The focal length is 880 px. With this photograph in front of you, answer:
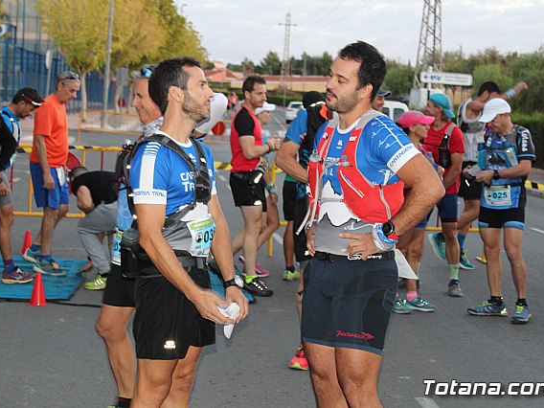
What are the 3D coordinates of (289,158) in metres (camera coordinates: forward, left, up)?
(6.46, -0.13, 0.33)

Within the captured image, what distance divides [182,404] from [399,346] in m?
3.52

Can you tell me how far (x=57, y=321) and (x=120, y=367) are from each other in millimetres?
2841

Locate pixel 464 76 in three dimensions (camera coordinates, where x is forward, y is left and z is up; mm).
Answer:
(40891, -8901, 5927)

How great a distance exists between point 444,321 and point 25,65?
47522 millimetres

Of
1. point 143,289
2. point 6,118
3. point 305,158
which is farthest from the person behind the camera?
point 6,118

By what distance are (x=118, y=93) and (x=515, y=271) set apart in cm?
4955

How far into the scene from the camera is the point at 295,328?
7.77 m

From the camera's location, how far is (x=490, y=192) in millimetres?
8307

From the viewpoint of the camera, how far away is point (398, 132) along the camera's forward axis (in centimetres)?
428

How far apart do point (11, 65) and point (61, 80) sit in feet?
133

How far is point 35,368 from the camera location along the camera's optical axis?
6.30 metres

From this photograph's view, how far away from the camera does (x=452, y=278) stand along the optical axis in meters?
9.54

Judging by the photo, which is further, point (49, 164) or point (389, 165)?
point (49, 164)

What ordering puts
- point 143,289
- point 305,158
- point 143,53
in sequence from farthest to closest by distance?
point 143,53, point 305,158, point 143,289

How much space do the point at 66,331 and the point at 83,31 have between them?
4265cm

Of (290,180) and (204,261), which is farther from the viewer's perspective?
(290,180)

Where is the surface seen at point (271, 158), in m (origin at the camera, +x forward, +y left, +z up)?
(28.66, 0.02, 1.48)

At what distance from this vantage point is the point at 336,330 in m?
4.34

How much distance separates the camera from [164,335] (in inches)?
154

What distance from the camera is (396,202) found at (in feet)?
14.4

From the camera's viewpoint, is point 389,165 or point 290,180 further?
point 290,180

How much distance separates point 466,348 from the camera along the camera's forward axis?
740 centimetres
